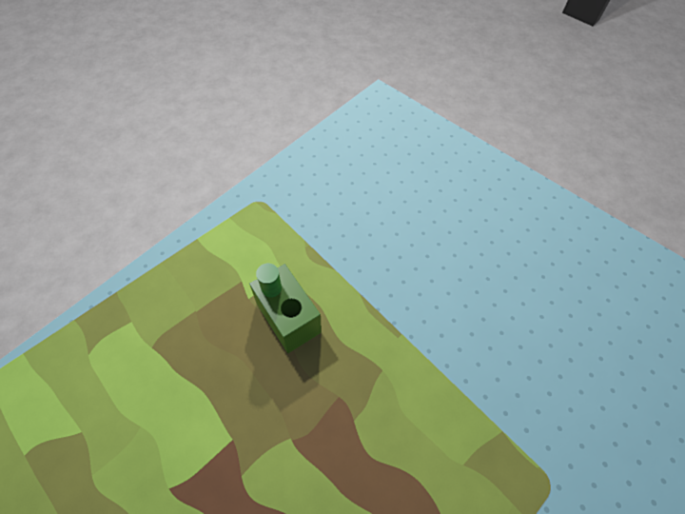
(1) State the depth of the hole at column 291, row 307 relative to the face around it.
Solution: 39 millimetres
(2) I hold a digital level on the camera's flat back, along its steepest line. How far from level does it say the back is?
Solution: 30°
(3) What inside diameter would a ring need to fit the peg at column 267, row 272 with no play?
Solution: 21 millimetres
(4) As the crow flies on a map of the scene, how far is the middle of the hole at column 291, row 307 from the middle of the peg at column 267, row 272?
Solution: 30 millimetres
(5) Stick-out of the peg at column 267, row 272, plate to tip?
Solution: 32 millimetres
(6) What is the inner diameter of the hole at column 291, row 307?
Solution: 21 millimetres
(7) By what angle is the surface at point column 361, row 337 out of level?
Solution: 0°
